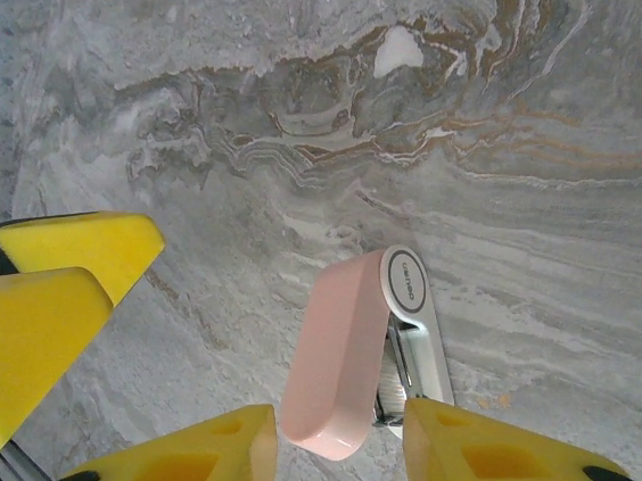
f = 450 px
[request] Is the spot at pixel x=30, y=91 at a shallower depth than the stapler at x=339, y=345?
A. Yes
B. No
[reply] B
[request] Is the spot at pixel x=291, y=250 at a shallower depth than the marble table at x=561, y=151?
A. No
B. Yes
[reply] A
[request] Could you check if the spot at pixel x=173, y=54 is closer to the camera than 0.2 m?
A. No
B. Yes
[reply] A
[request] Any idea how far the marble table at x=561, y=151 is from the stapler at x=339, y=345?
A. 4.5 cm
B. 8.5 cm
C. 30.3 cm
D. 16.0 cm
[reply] B
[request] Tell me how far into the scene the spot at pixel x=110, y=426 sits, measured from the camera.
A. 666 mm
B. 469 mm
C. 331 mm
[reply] C
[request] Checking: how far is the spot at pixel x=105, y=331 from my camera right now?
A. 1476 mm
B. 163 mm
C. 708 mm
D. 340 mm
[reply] D
